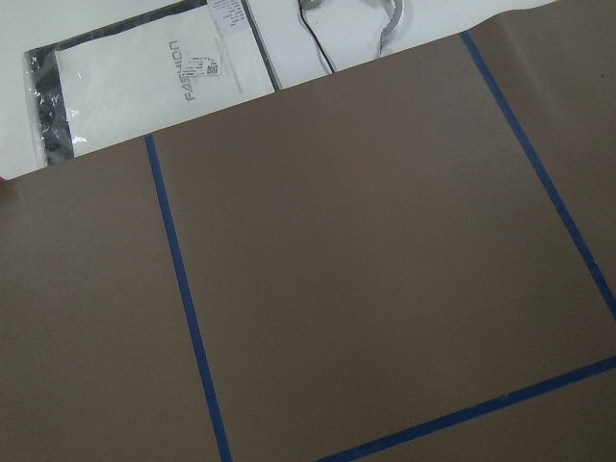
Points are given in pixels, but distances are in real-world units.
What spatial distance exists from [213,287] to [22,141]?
0.434 meters

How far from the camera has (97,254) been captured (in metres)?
0.494

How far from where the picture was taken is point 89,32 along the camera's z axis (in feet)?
2.388

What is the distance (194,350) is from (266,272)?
0.349ft

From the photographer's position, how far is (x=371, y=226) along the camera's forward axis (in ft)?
1.572

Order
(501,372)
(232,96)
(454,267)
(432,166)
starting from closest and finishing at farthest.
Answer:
(501,372) < (454,267) < (432,166) < (232,96)

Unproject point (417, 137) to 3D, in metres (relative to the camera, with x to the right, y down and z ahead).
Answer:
(0.123, -0.109, 0.506)

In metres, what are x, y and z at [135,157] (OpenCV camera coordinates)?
(-0.204, -0.090, 0.527)

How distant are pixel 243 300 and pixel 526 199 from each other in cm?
31.7

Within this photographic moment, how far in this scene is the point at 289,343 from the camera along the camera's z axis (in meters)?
0.450

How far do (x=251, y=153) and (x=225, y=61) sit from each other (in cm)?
24.8

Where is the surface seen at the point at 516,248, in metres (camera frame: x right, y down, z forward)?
(0.214, 0.016, 0.460)

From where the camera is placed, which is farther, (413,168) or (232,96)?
(232,96)

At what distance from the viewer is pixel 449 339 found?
0.439 metres

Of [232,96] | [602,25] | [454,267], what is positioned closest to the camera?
[454,267]

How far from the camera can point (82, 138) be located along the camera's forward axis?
2.184 feet

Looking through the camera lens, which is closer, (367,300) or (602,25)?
(367,300)

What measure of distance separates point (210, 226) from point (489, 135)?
0.327 metres

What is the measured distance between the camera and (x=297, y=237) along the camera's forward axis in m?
0.482

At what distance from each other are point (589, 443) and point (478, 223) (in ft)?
0.736

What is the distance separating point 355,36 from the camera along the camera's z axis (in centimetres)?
68.0

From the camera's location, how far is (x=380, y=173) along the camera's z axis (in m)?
0.496
